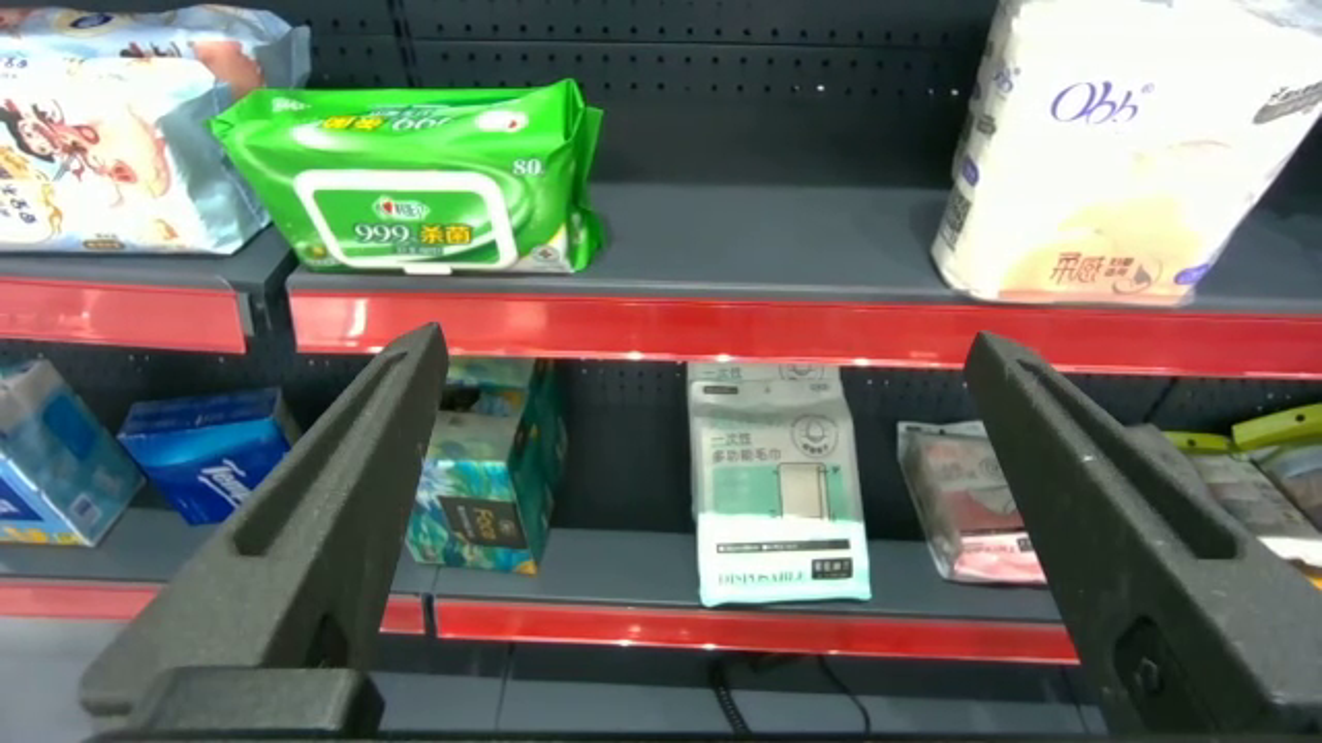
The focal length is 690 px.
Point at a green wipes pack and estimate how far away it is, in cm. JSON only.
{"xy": [424, 182], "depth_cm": 36.4}
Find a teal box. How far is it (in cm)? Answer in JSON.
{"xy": [492, 463], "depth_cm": 57.9}
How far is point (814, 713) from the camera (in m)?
0.951
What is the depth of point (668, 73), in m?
0.611
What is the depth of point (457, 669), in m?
0.959
